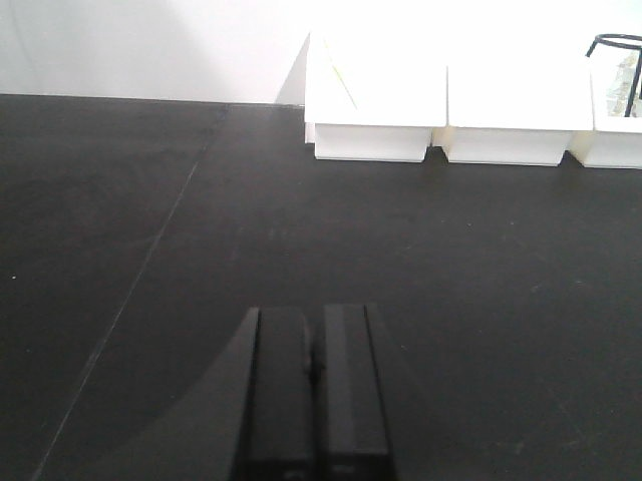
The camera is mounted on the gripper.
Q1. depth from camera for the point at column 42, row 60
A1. 74.1 cm.

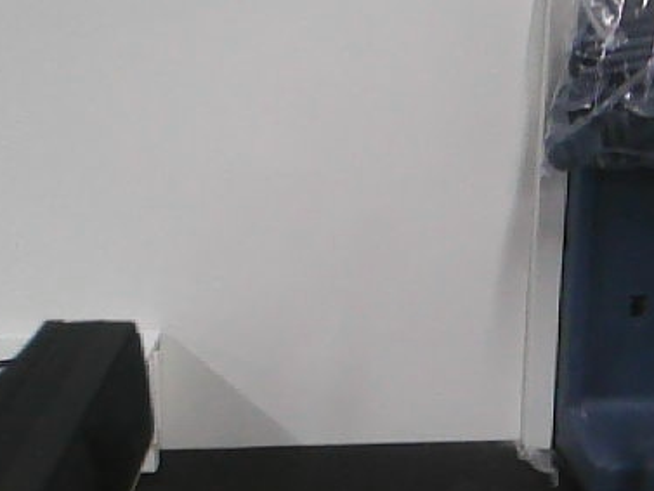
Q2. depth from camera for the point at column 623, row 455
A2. 67.9 cm.

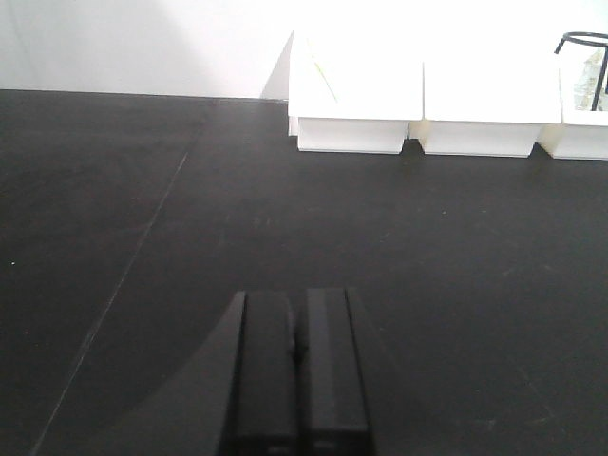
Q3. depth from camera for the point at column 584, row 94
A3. 60.8 cm.

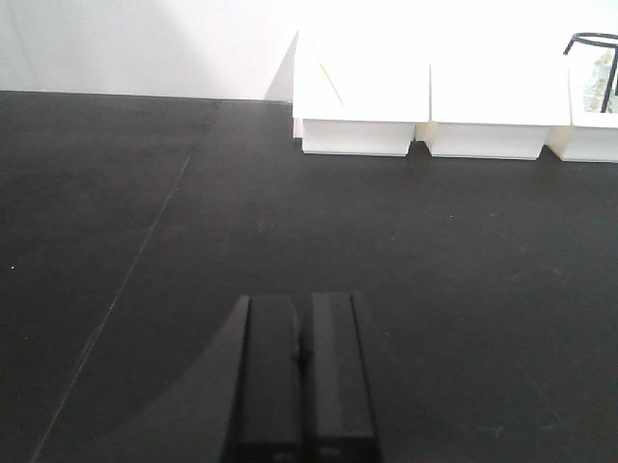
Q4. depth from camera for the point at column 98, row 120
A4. 65.8 cm.

